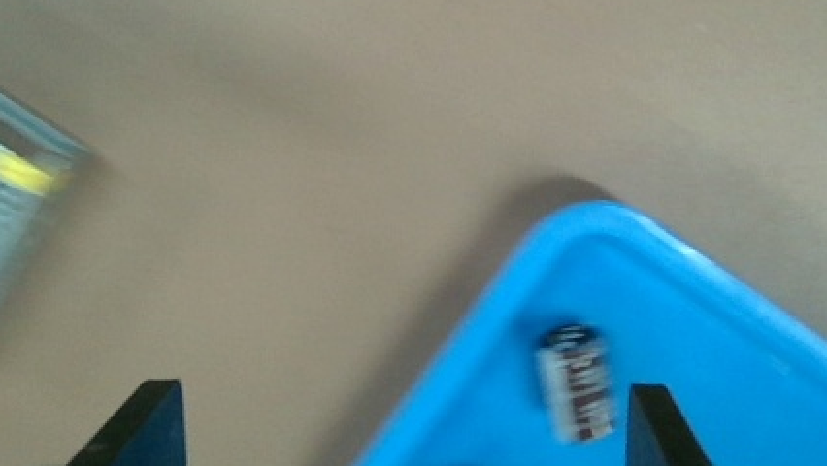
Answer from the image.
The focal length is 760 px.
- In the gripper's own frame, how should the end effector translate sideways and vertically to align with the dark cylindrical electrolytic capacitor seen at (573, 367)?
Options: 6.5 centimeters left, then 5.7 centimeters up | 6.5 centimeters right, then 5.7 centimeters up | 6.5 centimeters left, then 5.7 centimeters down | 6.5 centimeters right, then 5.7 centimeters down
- 6.5 centimeters right, then 5.7 centimeters down
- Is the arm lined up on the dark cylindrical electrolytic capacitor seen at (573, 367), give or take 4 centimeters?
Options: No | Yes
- No
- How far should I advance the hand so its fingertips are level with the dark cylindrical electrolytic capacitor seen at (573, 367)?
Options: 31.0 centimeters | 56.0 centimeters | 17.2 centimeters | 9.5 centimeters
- 17.2 centimeters
